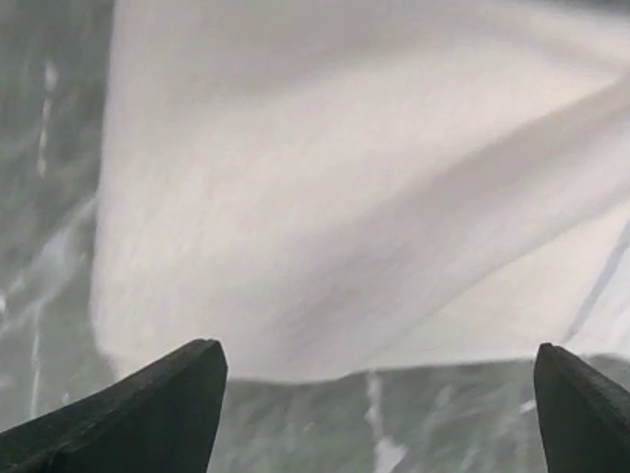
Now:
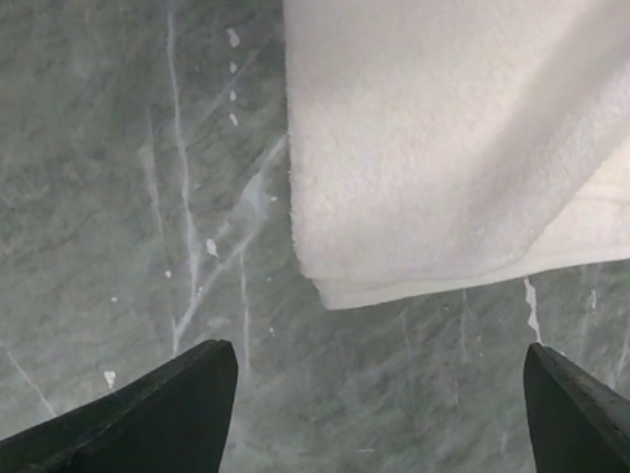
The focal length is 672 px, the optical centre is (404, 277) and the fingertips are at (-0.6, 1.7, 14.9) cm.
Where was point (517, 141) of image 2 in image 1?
[366, 246]
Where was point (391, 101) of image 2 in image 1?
[222, 179]
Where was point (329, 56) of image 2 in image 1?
[155, 117]
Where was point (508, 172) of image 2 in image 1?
[350, 283]
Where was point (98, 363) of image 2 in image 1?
out of view
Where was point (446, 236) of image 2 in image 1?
[270, 327]
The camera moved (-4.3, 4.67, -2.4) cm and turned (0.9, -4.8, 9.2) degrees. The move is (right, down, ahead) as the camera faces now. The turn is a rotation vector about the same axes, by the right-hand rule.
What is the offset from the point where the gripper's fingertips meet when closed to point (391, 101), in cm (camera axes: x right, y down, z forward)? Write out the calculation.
Same point in image 1: (222, 179)
Lens distortion: small
Corrected for the turn = (222, 179) rotated by (-0.9, 4.8, -9.2) degrees = (269, 217)
Disparity in x = 269 - 391 = -122 px
Pixels from centre = 269 - 404 = -135 px
Depth = (focal length * move right - pixels from centre * move ahead) / disparity = (672 * (-4.3) - (-135) * (-2.4)) / (-122) = (-2889.6 - 324) / (-122) = -3213.6 / (-122) = 26.3 cm
Right of the camera = (x - centre x) * depth / focal length = (391 - 404) * 26.3 / 672 = -0.5 cm
Down from the camera = (y - centre y) * depth / focal length = (101 - 277) * 26.3 / 672 = -6.9 cm
From the fingertips = (right, down, depth) - fingertips = (-0.5, -6.9, 26.3) - (-0.6, 1.7, 14.9) = (0.1, -8.6, 11.4) cm
Between the fingers? no
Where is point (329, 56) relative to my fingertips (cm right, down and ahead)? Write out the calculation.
Same point in image 1: (155, 117)
Lens distortion: small
Corrected for the turn = (155, 117) rotated by (-0.9, 4.8, -9.2) degrees = (197, 168)
Disparity in x = 197 - 329 = -132 px
Pixels from centre = 197 - 404 = -207 px
Depth = (focal length * move right - pixels from centre * move ahead) / disparity = (672 * (-4.3) - (-207) * (-2.4)) / (-132) = (-2889.6 - 496.8) / (-132) = -3386.4 / (-132) = 25.7 cm
Right of the camera = (x - centre x) * depth / focal length = (329 - 404) * 25.7 / 672 = -2.9 cm
Down from the camera = (y - centre y) * depth / focal length = (56 - 277) * 25.7 / 672 = -8.5 cm
From the fingertips = (right, down, depth) - fingertips = (-2.9, -8.5, 25.7) - (-0.6, 1.7, 14.9) = (-2.3, -10.2, 10.8) cm
Between the fingers? no
